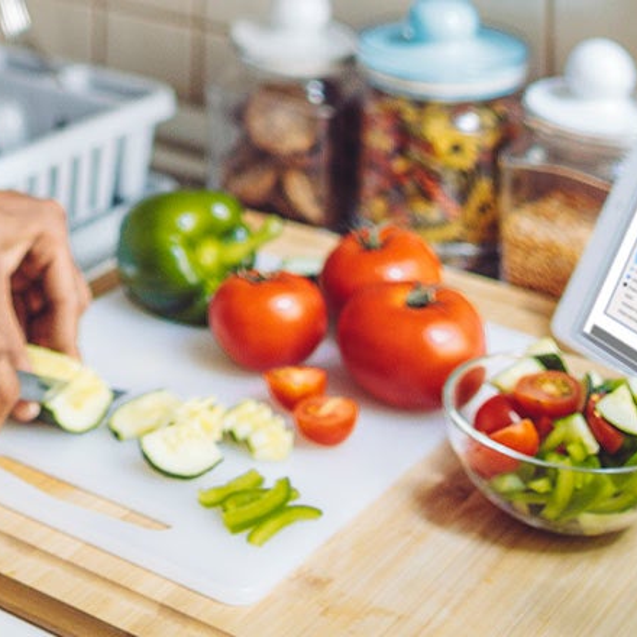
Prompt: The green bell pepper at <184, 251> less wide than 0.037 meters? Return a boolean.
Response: False

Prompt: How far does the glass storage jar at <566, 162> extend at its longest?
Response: ~0.17 meters

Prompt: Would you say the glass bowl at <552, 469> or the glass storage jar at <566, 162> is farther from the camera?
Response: The glass storage jar

